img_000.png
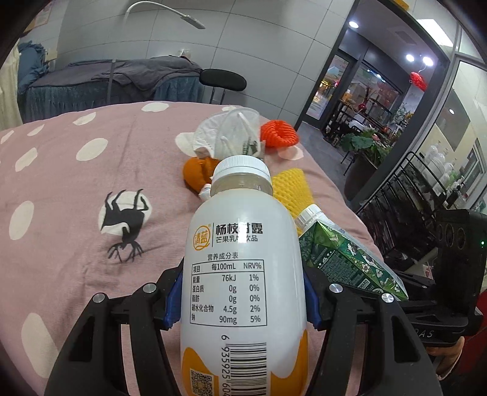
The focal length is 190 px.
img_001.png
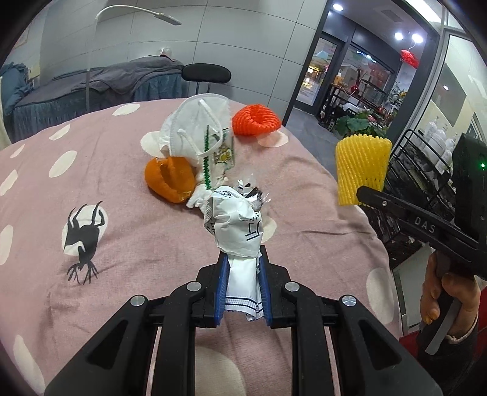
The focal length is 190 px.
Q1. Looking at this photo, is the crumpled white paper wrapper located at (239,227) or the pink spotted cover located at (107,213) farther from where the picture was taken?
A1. Farther: the pink spotted cover

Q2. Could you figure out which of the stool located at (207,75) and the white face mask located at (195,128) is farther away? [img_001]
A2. The stool is the more distant one.

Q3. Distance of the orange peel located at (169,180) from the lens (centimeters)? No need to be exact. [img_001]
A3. It's about 21 cm away.

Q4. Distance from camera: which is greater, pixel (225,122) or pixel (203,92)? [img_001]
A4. That's pixel (203,92).

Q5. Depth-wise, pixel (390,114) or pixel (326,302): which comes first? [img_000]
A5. Closer: pixel (326,302)

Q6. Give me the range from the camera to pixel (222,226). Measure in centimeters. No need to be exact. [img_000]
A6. Roughly 8 cm from the viewpoint.

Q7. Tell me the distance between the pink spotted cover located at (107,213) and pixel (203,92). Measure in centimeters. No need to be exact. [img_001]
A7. Estimated: 120 cm.

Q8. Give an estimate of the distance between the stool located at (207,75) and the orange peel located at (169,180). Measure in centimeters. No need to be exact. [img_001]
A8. Roughly 109 cm in a straight line.

